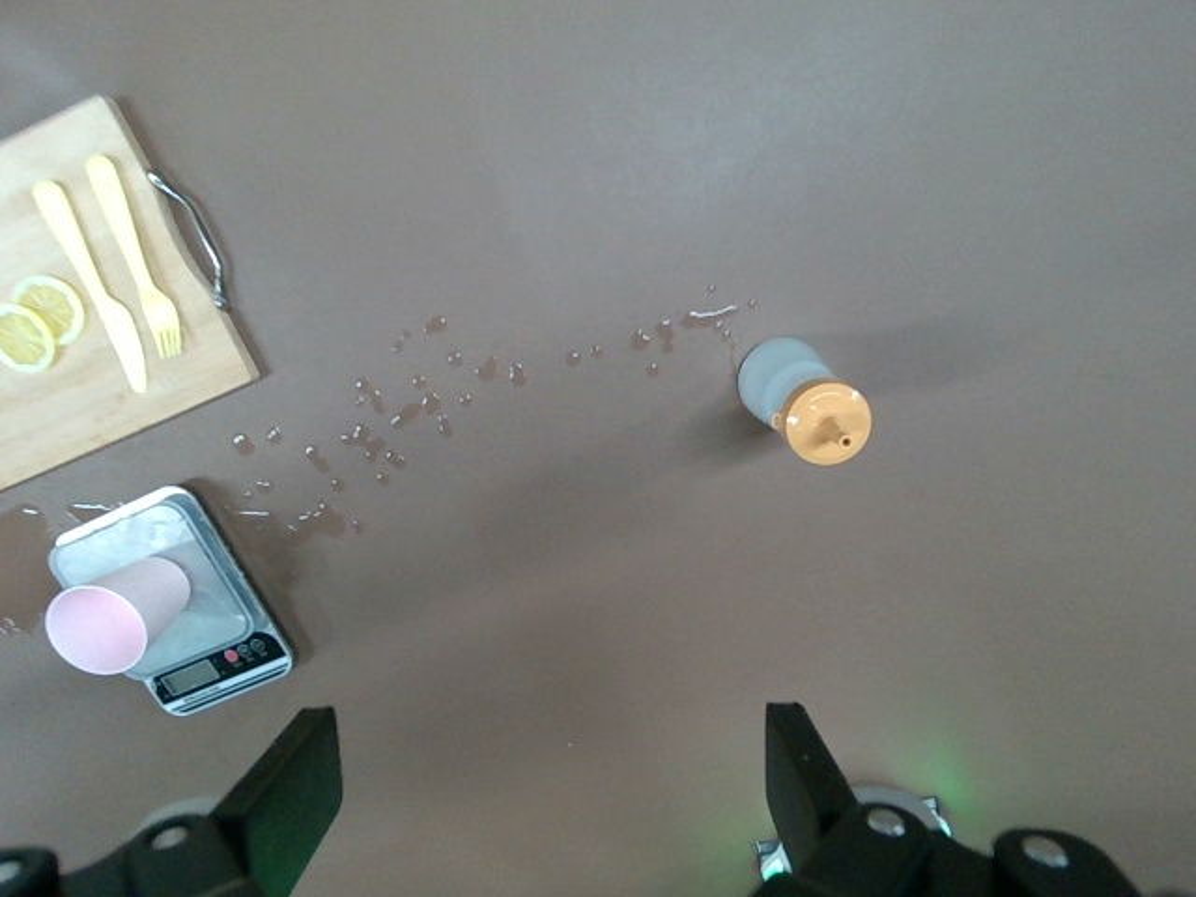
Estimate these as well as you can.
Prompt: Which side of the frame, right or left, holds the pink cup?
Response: left

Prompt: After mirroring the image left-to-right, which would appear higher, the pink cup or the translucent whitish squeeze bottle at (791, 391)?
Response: the translucent whitish squeeze bottle

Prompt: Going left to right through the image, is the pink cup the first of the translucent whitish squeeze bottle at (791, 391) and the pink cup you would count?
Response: yes

